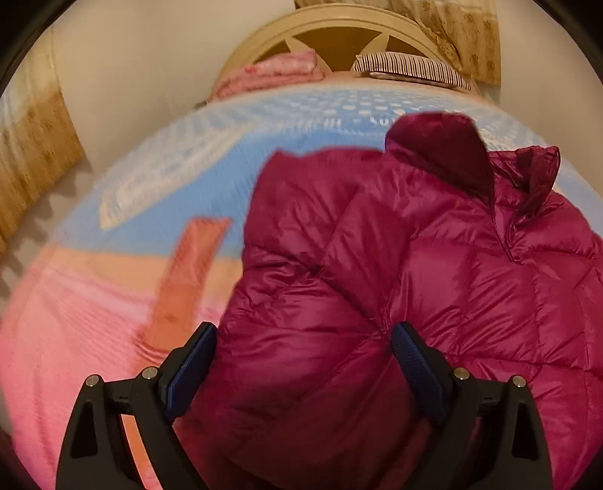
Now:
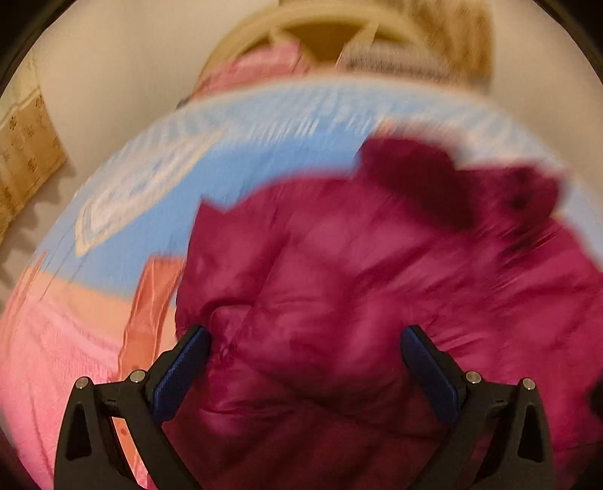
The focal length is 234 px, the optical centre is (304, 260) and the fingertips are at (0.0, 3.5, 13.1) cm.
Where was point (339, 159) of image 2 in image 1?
[369, 142]
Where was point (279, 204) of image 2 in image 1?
[335, 163]
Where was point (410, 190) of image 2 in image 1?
[435, 159]
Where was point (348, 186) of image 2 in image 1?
[381, 158]
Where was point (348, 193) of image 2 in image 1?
[383, 162]
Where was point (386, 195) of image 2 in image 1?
[412, 166]
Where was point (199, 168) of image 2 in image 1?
[235, 152]
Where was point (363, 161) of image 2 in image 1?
[394, 137]
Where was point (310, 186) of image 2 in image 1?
[353, 154]
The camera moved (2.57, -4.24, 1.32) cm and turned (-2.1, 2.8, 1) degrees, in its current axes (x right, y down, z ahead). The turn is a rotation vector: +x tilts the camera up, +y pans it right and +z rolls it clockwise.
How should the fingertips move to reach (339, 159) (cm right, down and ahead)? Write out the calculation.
Match in image 1: (369, 142)
Lens distortion: too large to triangulate
Estimated depth ≈ 25.2 cm
Right of the camera ≈ 4.1 cm
Down from the camera ≈ -11.9 cm
Offset = (right, down, depth) − fingertips = (4.1, -11.9, 25.2) − (0.0, 3.5, 13.1) = (4.1, -15.4, 12.1) cm
Between the fingers? no
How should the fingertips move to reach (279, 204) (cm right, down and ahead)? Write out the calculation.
Match in image 1: (335, 163)
Lens distortion: too large to triangulate
Estimated depth ≈ 14.3 cm
Right of the camera = (x − centre x) × depth ÷ focal length = (279 − 304) × 14.3 ÷ 234 = -1.5 cm
Down from the camera = (y − centre y) × depth ÷ focal length = (204 − 260) × 14.3 ÷ 234 = -3.4 cm
Offset = (right, down, depth) − fingertips = (-1.5, -3.4, 14.3) − (0.0, 3.5, 13.1) = (-1.5, -6.9, 1.2) cm
Between the fingers? no
